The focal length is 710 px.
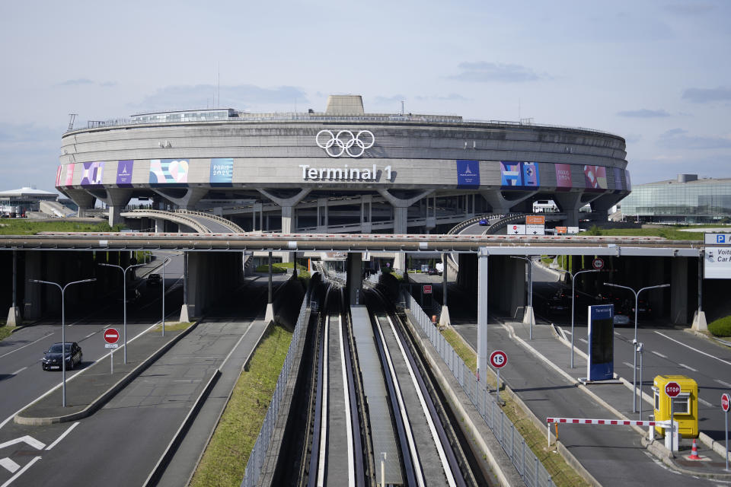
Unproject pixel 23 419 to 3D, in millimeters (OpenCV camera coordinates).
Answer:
(-15427, 7963, 31859)

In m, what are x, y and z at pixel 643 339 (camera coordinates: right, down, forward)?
(21.47, 7.45, 54.56)

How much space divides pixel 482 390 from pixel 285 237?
34.2 m

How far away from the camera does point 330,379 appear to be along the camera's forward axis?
46.1 m

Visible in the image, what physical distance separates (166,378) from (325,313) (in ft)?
113

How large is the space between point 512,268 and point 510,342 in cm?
1300

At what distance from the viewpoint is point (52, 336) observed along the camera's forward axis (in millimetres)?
53906

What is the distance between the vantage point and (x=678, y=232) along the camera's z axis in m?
79.9

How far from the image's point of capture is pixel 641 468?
26.3 metres

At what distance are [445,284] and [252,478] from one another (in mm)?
41388

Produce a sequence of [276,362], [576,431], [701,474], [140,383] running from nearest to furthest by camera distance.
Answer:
1. [701,474]
2. [576,431]
3. [140,383]
4. [276,362]

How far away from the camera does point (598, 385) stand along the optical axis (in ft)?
129

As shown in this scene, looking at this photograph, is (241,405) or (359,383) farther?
(359,383)

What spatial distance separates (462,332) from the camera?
190 ft

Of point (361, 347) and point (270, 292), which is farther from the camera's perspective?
point (270, 292)

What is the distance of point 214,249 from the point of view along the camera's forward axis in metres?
60.8

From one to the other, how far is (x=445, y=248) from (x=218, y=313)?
2276cm

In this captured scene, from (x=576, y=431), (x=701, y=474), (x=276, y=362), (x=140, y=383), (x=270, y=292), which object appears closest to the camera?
(x=701, y=474)

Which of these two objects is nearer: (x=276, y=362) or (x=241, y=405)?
(x=241, y=405)

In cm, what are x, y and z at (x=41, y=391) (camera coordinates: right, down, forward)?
(-1726, 789, 3756)

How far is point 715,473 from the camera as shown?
83.8 ft

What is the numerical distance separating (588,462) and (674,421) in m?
4.29

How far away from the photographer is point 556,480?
84.7 feet
